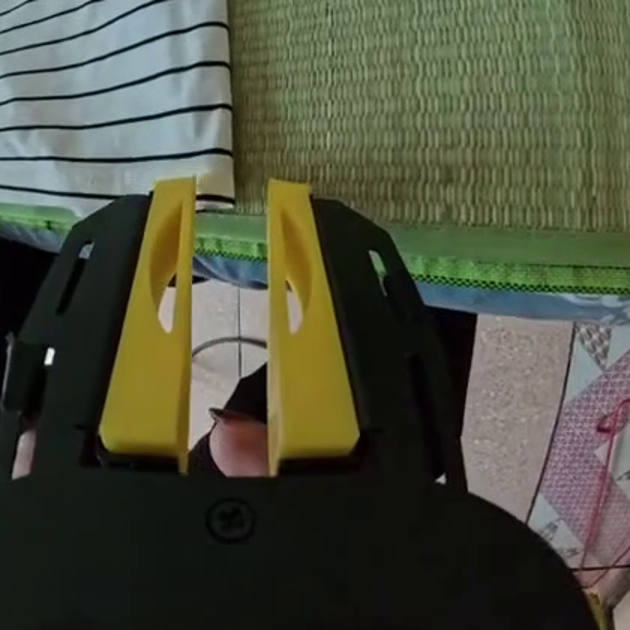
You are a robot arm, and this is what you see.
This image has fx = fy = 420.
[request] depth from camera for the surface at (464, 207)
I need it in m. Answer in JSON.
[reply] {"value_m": 0.159}
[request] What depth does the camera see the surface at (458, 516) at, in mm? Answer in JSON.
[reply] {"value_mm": 58}
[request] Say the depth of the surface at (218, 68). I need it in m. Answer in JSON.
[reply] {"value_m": 0.172}
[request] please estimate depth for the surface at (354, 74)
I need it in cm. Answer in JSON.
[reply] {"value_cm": 16.0}
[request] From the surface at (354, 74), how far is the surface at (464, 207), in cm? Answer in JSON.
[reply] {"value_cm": 7.3}
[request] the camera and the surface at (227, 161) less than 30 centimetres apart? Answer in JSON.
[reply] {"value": true}
